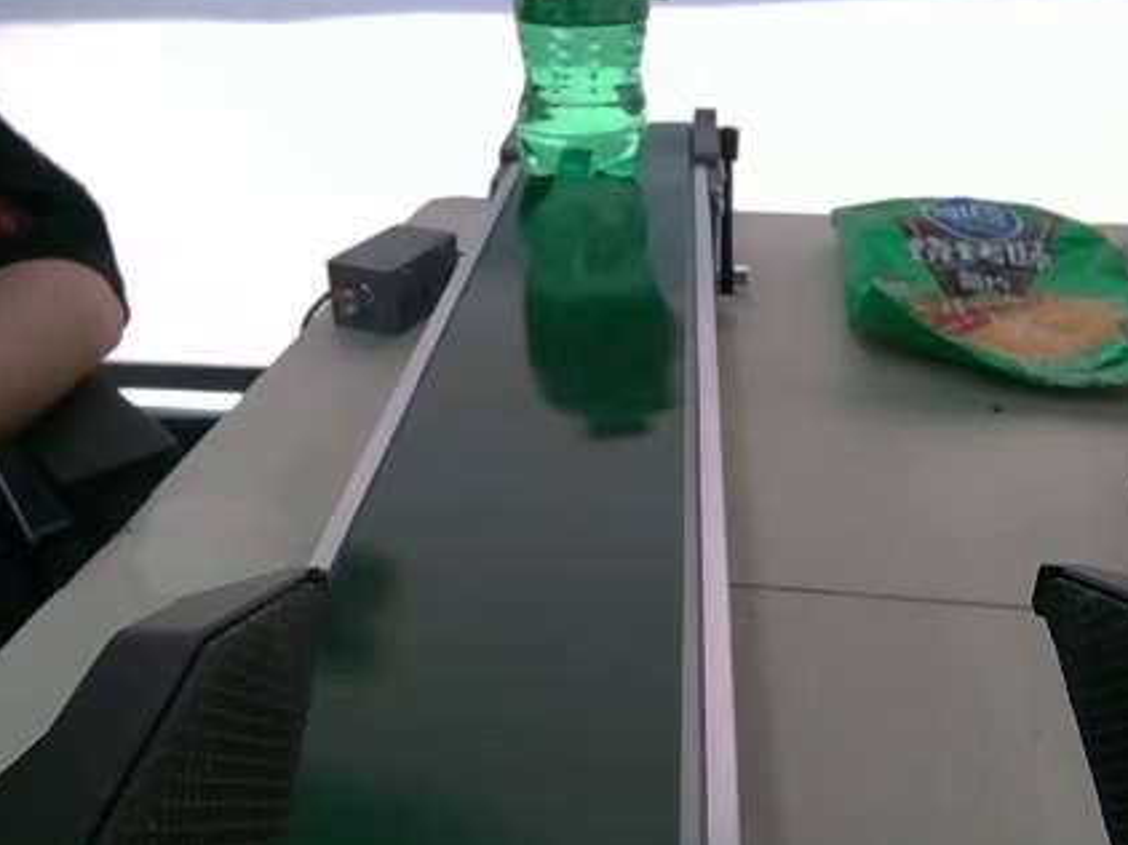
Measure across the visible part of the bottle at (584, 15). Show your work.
Actual size ≈ 6.3 cm
Edges: (513, 18), (647, 14)
Apparent size = √((647 − 513)² + (18 − 14)²) = 134 px
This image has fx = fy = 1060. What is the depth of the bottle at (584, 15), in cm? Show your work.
Distance from the camera = focal length × actual size / apparent size = 1060 × 6.3 / 134 = 49.8 cm
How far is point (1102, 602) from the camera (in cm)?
9.2
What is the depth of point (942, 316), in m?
0.479
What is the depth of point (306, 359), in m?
0.525
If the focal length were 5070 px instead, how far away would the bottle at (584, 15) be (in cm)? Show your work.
Distance from the camera = focal length × actual size / apparent size = 5070 × 6.3 / 134 = 238.4 cm
